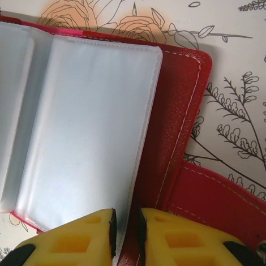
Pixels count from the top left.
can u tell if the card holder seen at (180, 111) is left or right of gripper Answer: right
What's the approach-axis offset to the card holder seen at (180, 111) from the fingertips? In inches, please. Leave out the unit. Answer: 0.4
